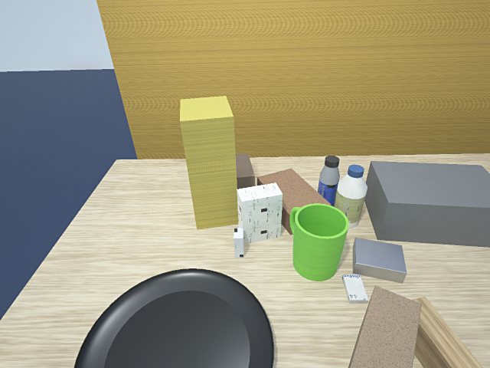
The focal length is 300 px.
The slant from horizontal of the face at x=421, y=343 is 90°.
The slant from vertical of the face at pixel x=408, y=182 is 90°.
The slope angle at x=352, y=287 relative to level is 0°.
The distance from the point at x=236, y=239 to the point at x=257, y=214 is 0.06 m.
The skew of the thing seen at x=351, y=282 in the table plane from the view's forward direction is 3°.
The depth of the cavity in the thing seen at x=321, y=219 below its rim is 0.10 m.
